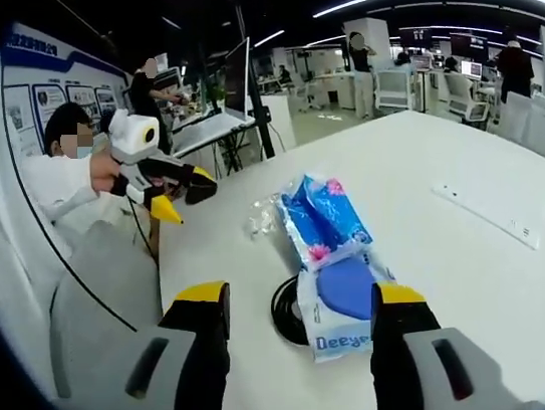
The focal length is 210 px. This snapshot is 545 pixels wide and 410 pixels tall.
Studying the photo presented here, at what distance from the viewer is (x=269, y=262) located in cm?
34.2

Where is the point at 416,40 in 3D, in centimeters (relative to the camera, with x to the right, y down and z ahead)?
(211.3, -248.2, 190.7)

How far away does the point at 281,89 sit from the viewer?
4658 millimetres

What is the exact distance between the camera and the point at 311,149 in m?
0.67

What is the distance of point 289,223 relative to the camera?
12.30 inches

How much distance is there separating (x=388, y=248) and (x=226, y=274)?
270 millimetres

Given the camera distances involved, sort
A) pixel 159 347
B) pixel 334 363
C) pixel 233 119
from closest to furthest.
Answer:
pixel 159 347
pixel 334 363
pixel 233 119

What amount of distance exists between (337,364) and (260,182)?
18.45 inches

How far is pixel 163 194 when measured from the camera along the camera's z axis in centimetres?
26.7

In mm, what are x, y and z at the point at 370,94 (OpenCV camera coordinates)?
(1619, -1839, 2926)

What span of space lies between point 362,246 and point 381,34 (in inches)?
236.24

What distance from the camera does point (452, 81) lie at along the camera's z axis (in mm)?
1531

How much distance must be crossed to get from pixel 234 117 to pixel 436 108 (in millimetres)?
4474

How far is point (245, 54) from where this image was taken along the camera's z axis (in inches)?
18.61

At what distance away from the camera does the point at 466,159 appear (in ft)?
1.34

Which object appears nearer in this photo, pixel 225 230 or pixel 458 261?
pixel 458 261

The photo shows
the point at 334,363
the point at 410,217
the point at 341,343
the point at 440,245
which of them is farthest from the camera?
the point at 410,217

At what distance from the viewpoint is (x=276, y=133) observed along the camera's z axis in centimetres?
207.2

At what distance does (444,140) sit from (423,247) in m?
0.52

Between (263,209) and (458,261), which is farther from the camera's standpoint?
(263,209)

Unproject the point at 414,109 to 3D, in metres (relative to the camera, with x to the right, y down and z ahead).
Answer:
(1.990, -1.351, 2.292)

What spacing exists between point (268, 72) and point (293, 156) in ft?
17.40

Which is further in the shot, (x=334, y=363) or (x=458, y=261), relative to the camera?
(x=458, y=261)
